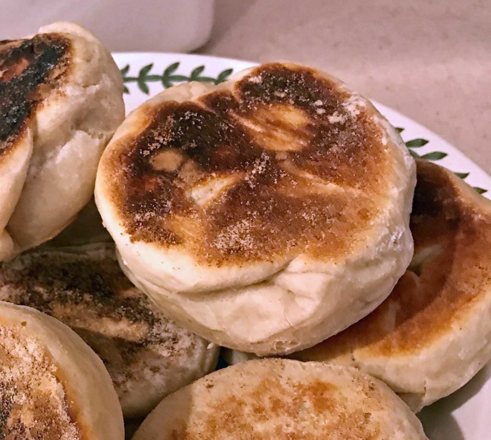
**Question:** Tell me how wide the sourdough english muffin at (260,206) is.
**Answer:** 0.088 m

